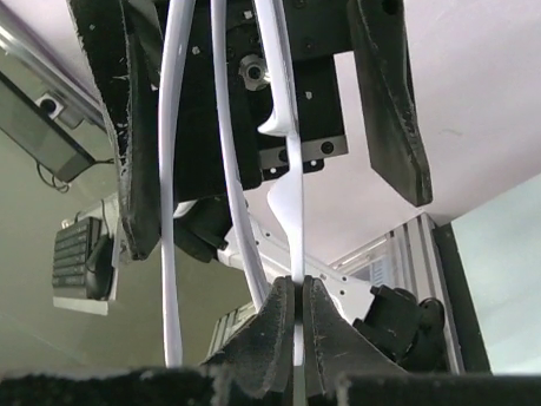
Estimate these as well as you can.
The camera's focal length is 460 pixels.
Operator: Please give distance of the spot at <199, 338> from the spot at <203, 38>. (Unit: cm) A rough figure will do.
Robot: Approx. 106 cm.
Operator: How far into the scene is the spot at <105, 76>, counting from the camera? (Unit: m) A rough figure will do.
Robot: Approx. 0.17 m.
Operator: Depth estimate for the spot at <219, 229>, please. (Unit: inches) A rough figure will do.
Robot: Approx. 23 in.
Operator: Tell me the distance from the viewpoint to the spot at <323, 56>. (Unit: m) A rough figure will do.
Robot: Approx. 0.21 m.
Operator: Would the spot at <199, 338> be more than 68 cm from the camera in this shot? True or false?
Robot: True.
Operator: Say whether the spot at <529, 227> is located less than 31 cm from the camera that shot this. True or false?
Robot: False.
